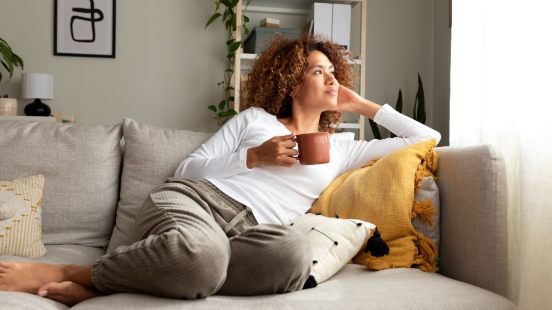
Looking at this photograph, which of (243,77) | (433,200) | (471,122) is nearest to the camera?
(433,200)

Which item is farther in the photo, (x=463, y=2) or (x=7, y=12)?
(x=7, y=12)

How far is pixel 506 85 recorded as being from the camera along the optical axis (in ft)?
5.92

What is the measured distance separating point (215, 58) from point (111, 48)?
75cm

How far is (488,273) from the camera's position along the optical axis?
1312 mm

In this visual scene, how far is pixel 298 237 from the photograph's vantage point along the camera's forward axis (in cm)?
116

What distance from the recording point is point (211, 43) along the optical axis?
3.69 meters

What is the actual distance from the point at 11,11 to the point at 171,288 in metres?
3.24

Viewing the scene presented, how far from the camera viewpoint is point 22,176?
1720 millimetres

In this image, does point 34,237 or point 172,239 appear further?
point 34,237

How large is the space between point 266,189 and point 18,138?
92 cm

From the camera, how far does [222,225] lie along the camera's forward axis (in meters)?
1.42

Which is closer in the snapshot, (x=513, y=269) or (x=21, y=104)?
(x=513, y=269)

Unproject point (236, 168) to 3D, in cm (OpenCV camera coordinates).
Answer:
(-13, 5, 162)

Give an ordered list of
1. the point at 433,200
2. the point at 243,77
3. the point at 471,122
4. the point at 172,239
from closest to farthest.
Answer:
the point at 172,239, the point at 433,200, the point at 471,122, the point at 243,77

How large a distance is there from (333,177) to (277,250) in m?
0.70

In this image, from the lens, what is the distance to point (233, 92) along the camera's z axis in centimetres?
358

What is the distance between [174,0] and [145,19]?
0.26m

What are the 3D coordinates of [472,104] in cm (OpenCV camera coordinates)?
(81, -21, 203)

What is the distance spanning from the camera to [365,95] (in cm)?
371

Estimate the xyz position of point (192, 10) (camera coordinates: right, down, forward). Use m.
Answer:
(-0.63, -1.08, 3.67)

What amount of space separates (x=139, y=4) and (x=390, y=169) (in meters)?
2.75

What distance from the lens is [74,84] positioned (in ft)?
11.7
